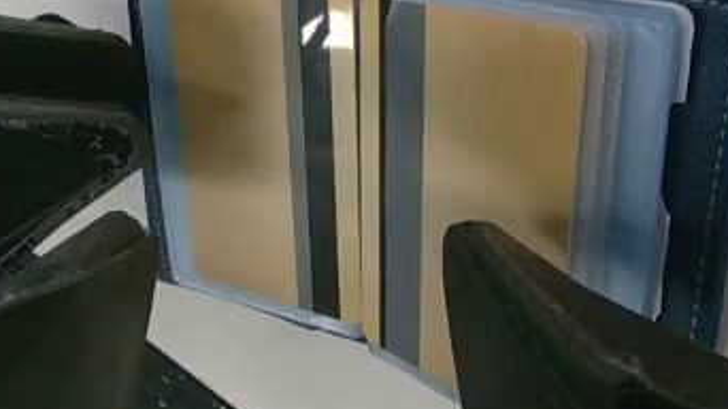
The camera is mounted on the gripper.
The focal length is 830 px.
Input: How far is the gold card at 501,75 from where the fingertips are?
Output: about 5.0 centimeters
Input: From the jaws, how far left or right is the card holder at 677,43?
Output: 6.2 centimeters right
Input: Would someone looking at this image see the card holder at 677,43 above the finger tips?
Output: yes
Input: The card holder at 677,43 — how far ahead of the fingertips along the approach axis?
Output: about 1.6 centimeters
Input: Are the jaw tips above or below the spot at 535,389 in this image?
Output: above
